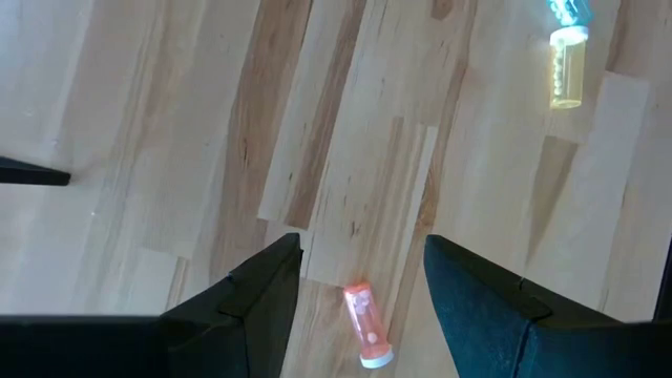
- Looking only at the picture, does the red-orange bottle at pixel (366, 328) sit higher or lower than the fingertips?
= Lower
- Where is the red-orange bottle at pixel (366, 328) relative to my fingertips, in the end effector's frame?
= Right by 0.014m, down by 0.151m and forward by 0.134m
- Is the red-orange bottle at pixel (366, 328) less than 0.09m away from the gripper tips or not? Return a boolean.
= False
